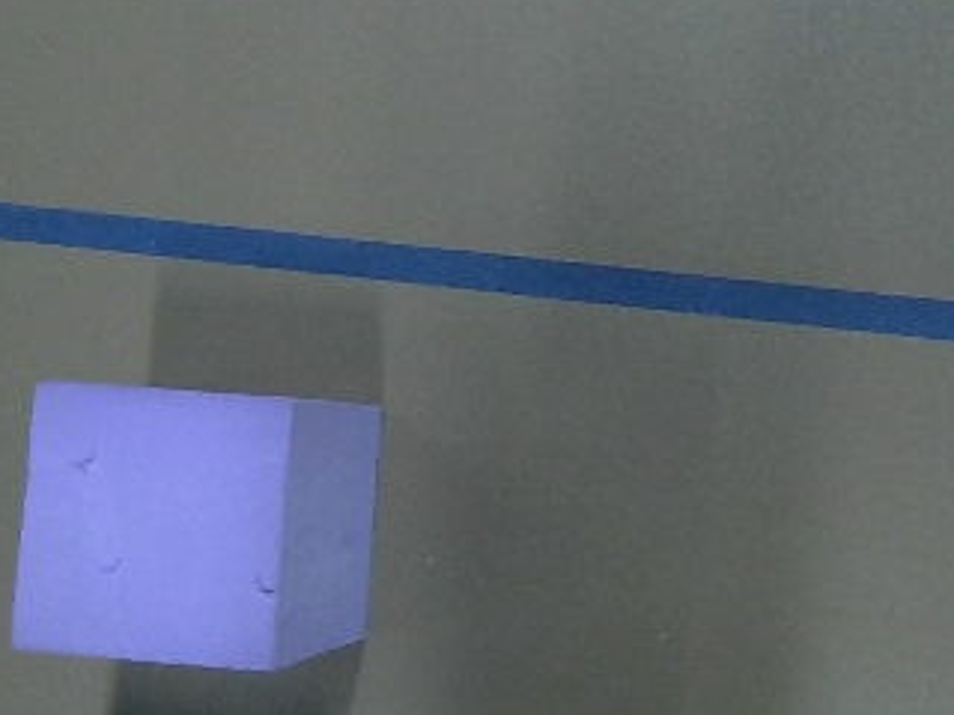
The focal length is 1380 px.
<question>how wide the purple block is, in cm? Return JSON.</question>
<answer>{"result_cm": 8.4}</answer>
